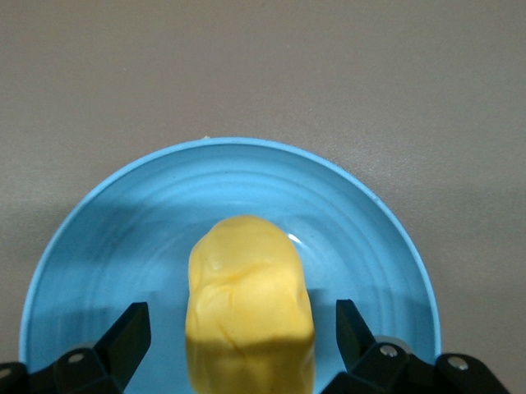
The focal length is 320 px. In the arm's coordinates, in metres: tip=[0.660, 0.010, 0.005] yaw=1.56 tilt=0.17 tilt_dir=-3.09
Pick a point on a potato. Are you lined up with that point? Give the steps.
Potato: pixel (249, 302)
Going straight down, the gripper lands at: (244, 313)
Offset right in the image ≈ 0.006 m
Offset up in the image ≈ 0.019 m
Image right, in the arm's axes = (cos(yaw), sin(yaw)) = (cos(1.56), sin(1.56)) = (0.011, 1.000)
Image up, in the arm's axes = (-sin(yaw), cos(yaw)) = (-1.000, 0.011)
Move = offset right × image right + offset up × image up = 0.006 × (0.011, 1.000) + 0.019 × (-1.000, 0.011) = (-0.019, 0.006) m
Goal = tip + move = (0.660, 0.010) + (-0.019, 0.006) = (0.641, 0.016) m
Distance to move = √((-0.019)² + 0.006²) = 0.01992 m
Lined up (within 0.02 m)? 0.01992 < 0.02, so yes
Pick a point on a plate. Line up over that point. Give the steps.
Plate: pixel (123, 222)
Going straight down, the gripper lands at: (244, 313)
Offset right in the image ≈ -0.060 m
Offset up in the image ≈ 0.048 m
Image right, in the arm's axes = (cos(yaw), sin(yaw)) = (cos(1.56), sin(1.56)) = (0.011, 1.000)
Image up, in the arm's axes = (-sin(yaw), cos(yaw)) = (-1.000, 0.011)
Move = offset right × image right + offset up × image up = -0.060 × (0.011, 1.000) + 0.048 × (-1.000, 0.011) = (-0.049, -0.059) m
Goal = tip + move = (0.660, 0.010) + (-0.049, -0.059) = (0.611, -0.049) m
Distance to move = √((-0.049)² + (-0.059)²) = 0.077 m
Lined up already (within 0.02 m)? 0.077 ≥ 0.02, so no
